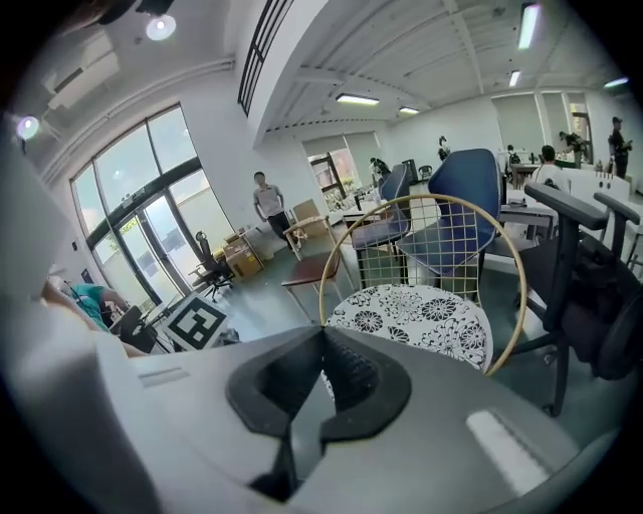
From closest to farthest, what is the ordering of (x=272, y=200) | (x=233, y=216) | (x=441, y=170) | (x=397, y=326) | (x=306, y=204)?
(x=397, y=326), (x=441, y=170), (x=272, y=200), (x=233, y=216), (x=306, y=204)

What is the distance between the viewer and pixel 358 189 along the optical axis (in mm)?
4690

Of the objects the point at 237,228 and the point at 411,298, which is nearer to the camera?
the point at 411,298

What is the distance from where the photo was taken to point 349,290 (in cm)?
128.1

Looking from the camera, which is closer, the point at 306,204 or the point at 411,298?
the point at 411,298

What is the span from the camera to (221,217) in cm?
292.0

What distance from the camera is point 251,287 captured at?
2.187 metres

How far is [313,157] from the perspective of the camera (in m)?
3.728

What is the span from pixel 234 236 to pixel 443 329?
10.627 ft

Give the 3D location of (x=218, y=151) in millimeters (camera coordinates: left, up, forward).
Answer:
(2236, 2176, 2449)

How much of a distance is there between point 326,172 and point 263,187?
7.661ft

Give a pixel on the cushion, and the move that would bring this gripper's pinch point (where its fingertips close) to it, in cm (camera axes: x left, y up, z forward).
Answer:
[413, 311], offset (-26.1, -11.2, 27.6)

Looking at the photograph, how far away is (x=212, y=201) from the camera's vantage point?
277.3 cm

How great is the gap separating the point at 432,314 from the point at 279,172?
12.445 feet

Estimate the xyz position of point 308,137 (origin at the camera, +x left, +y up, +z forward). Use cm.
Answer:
(41.1, 309.3, 341.4)

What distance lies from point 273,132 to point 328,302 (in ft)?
12.872

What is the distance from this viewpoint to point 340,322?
1.339ft

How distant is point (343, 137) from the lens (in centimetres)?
403.6
